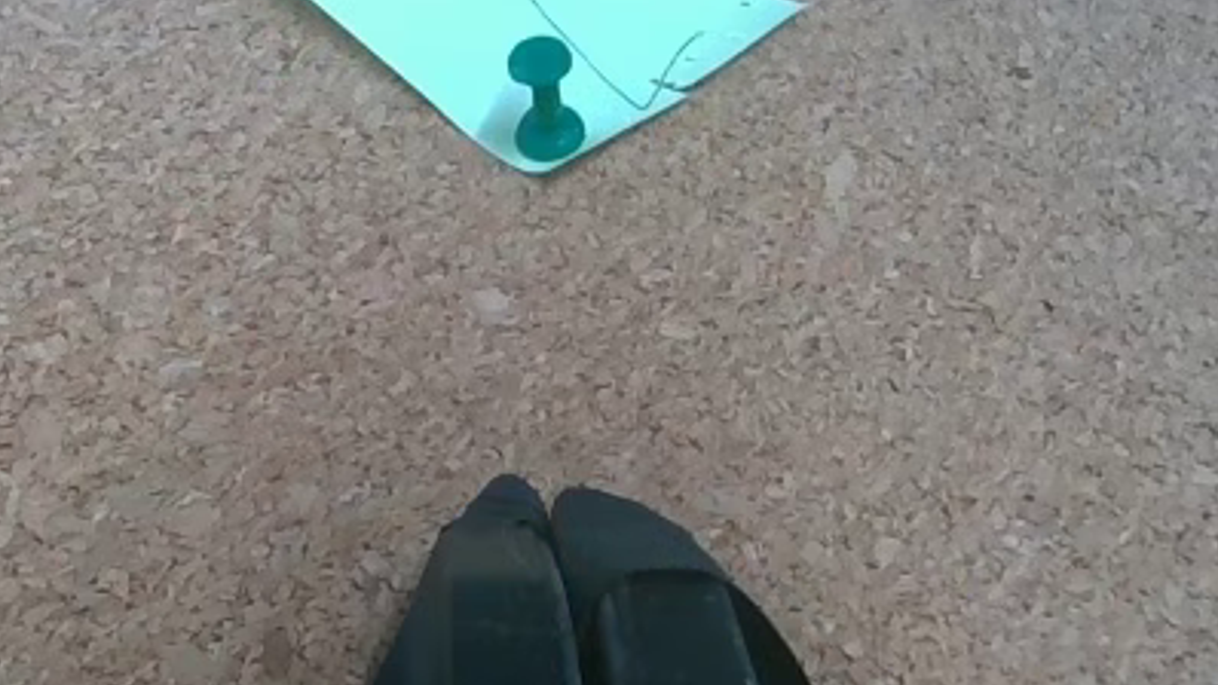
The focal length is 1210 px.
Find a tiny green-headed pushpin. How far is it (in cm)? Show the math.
Pixel: (537, 62)
Edge pixels: (541, 38), (551, 160)
Span in pixels = sqrt((551 - 541)^2 + (160 - 38)^2) = 122 px
True span ≈ 1.4 cm
Distance = focal length * true span / span in pixels = 1210 * 1.4 / 122 = 13.9 cm
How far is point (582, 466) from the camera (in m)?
0.111
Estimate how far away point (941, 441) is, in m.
0.117
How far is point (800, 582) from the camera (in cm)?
10.6
